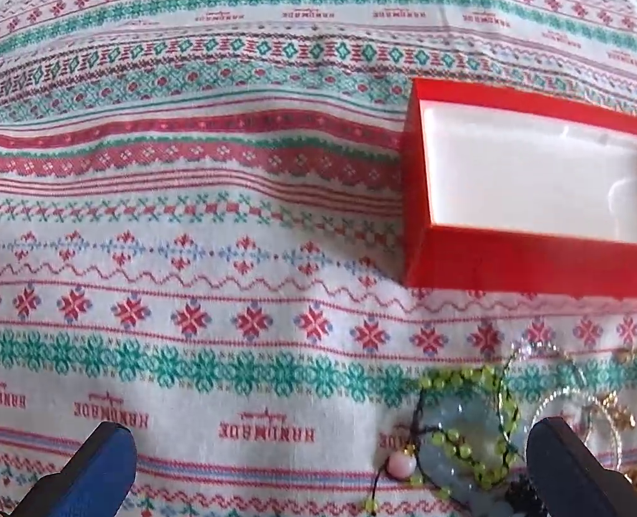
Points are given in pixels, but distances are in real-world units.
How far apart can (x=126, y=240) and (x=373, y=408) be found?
5.64 inches

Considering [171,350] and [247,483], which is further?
[171,350]

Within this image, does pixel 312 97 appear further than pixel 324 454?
Yes

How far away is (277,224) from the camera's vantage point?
0.22m

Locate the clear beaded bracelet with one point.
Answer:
(591, 407)

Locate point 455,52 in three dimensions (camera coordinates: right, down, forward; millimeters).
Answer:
(95, -146, 290)

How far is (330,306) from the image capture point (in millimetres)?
210

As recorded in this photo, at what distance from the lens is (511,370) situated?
19.9cm

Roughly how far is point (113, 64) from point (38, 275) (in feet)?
0.55

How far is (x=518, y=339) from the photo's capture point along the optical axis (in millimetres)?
206

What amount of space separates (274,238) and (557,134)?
0.17 m

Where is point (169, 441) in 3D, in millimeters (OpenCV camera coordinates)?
(-64, 77, 177)

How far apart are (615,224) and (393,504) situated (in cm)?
17.8

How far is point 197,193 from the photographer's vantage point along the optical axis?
0.762 ft

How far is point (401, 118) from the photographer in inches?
10.77

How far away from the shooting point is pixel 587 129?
224 mm

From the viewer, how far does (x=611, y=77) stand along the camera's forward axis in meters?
0.31

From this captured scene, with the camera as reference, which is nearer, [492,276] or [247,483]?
[247,483]
